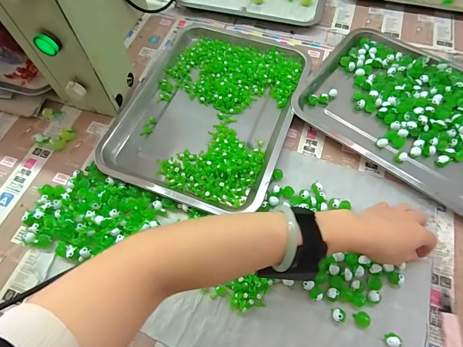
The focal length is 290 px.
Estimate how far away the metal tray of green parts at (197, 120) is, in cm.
47.3
